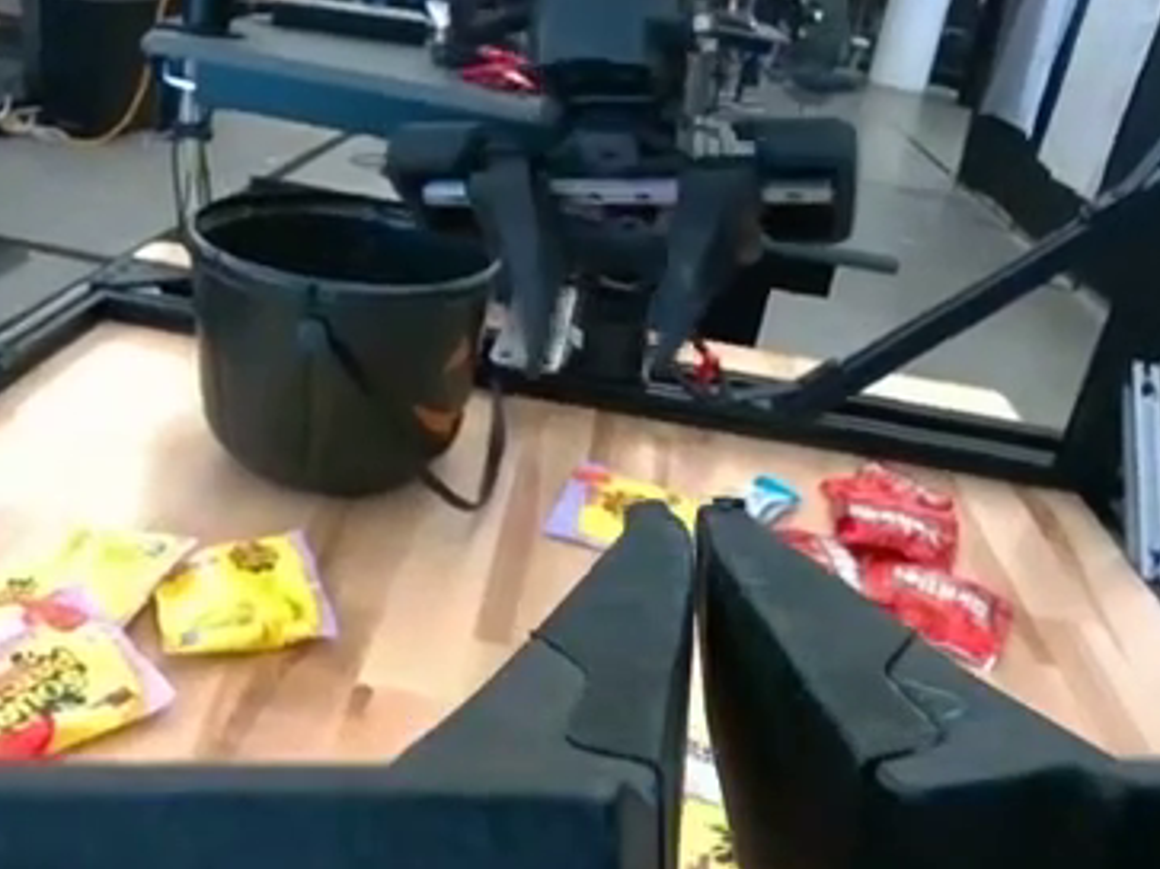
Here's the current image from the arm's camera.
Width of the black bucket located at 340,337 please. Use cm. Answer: 14.6cm
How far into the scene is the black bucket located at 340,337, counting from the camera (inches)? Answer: 20.4in
